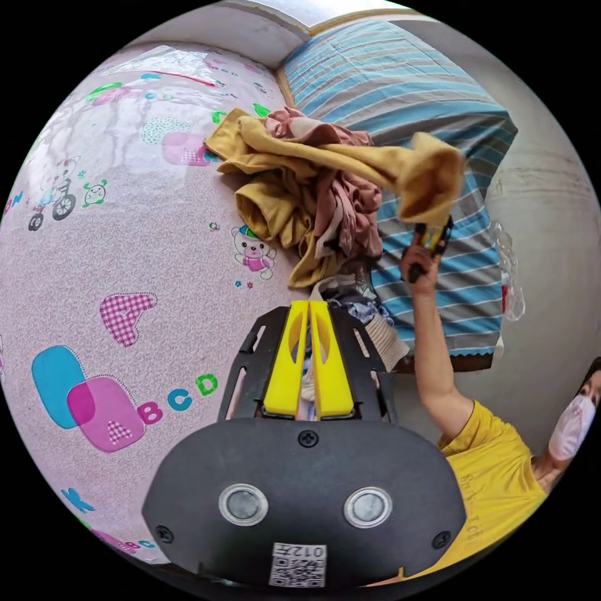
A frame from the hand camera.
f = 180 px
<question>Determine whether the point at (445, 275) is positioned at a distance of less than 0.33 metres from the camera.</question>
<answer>No</answer>
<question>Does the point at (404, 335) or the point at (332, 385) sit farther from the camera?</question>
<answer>The point at (404, 335)</answer>
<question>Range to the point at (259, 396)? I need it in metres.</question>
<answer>0.064 metres</answer>
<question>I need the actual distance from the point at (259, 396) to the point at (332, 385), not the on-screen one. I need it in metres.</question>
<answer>0.031 metres</answer>
